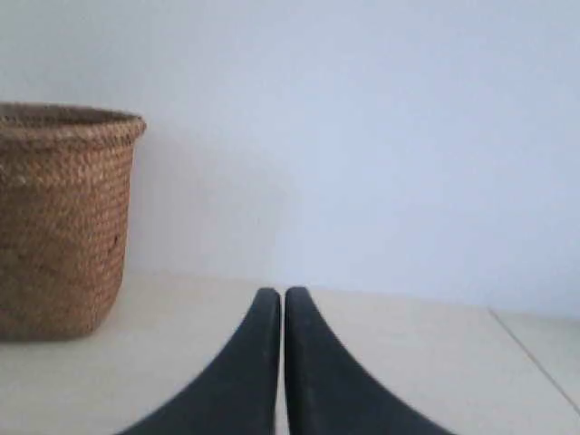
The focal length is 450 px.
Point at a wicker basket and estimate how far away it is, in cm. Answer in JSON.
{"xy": [65, 154], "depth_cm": 44.1}
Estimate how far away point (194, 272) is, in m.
0.702
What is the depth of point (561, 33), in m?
0.598
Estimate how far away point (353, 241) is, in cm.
68.6
